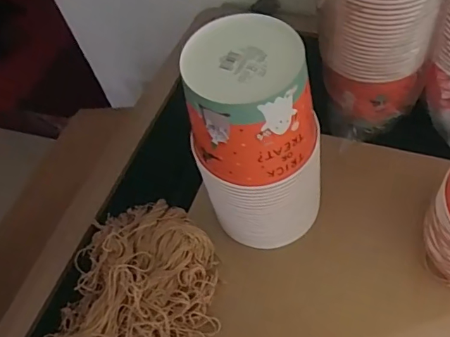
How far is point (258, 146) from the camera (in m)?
0.528
